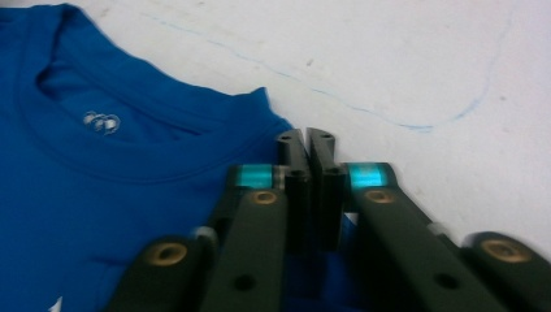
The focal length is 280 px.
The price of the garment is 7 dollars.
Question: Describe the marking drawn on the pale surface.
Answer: There is a thin, curving light blue line on it.

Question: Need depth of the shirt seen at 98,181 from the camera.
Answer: Relative to the camera, the shirt seen at 98,181 sits at a depth of 11.3 cm.

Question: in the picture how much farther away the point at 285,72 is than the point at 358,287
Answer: The point at 285,72 is more remote from the camera than the point at 358,287 by 6.1 cm.

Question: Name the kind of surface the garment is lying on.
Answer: A flat, whitish surface

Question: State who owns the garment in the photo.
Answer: Can't tell from the photo

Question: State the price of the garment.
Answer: 7 dollars

